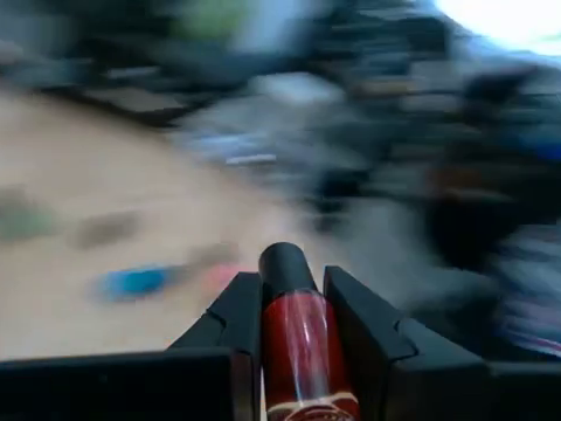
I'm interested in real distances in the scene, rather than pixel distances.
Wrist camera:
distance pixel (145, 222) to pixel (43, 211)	10.3 cm
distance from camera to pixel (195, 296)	36.1 cm
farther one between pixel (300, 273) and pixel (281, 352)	pixel (300, 273)
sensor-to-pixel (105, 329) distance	28.2 cm
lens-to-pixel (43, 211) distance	36.1 cm
